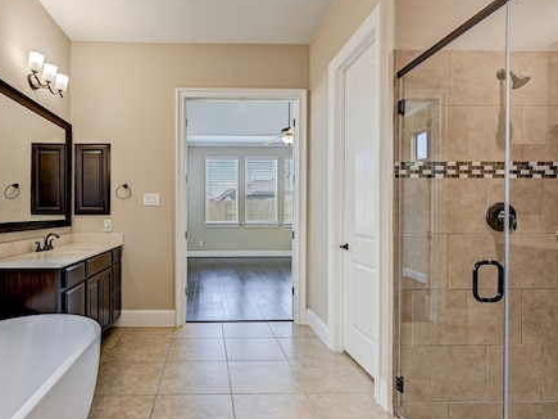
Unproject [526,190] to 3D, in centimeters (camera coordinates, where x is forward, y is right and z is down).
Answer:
(227, 120, -9)

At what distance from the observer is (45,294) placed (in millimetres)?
2587

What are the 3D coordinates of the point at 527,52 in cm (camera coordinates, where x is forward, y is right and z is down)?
(228, 119, -75)

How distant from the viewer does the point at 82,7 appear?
3577mm

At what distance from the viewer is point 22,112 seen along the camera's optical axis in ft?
10.3

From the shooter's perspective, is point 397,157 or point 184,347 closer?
point 397,157

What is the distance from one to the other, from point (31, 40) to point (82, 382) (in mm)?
2742

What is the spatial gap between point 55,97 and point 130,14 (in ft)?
3.15

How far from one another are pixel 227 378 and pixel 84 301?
3.75ft

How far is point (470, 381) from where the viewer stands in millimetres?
2378

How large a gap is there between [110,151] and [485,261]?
11.2 ft

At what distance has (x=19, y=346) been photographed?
227cm

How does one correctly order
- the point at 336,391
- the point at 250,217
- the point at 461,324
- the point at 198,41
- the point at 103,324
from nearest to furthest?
the point at 461,324 → the point at 336,391 → the point at 103,324 → the point at 198,41 → the point at 250,217

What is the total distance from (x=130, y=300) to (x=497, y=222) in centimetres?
333

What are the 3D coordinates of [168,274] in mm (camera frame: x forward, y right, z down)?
(4308, -1089, 639)

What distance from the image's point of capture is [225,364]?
326cm

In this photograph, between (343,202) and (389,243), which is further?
(343,202)

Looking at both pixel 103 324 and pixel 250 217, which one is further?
pixel 250 217

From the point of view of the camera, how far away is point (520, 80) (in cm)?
231

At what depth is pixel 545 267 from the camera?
2.32m

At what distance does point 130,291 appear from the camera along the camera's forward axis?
4.27 metres

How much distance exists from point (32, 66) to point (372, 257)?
2.84m

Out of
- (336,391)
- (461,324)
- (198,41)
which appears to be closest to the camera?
(461,324)
